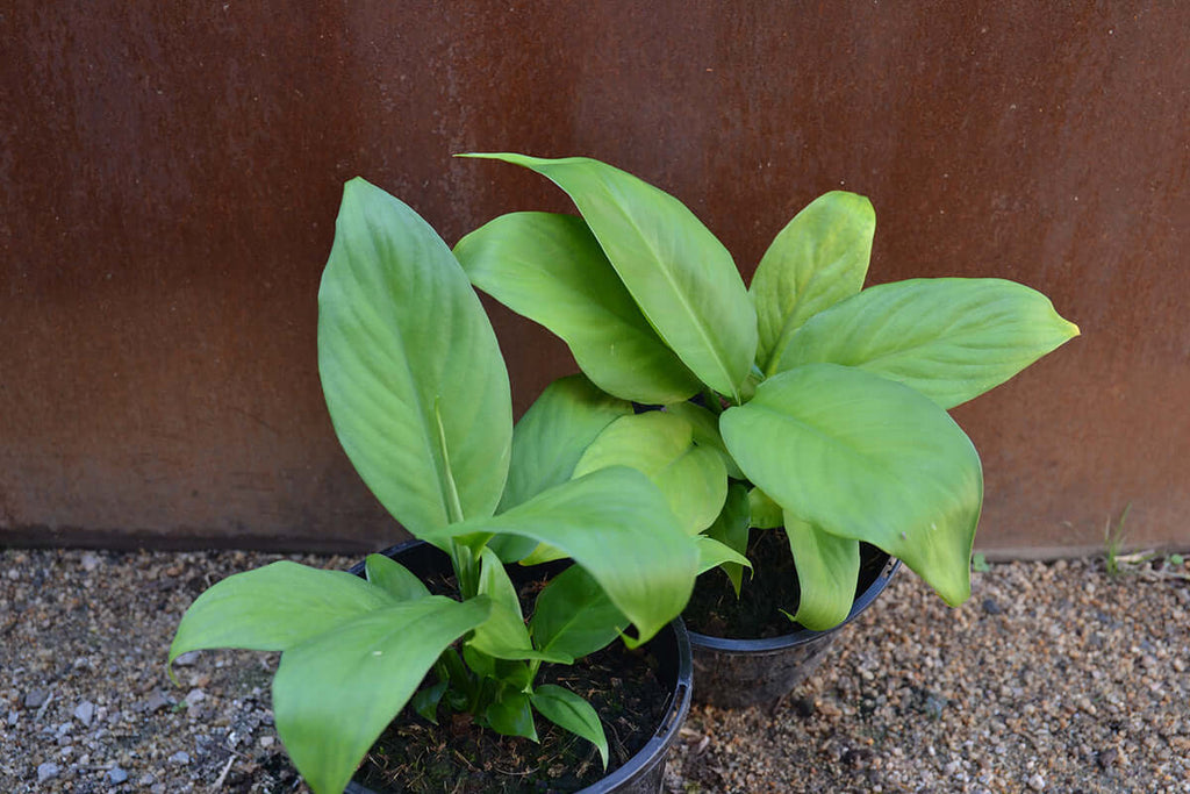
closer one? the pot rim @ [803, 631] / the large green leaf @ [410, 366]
large green leaf
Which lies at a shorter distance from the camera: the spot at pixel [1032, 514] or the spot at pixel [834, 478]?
spot at pixel [834, 478]
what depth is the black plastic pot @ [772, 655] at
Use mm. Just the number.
852
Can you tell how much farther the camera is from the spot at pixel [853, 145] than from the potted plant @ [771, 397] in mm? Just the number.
121
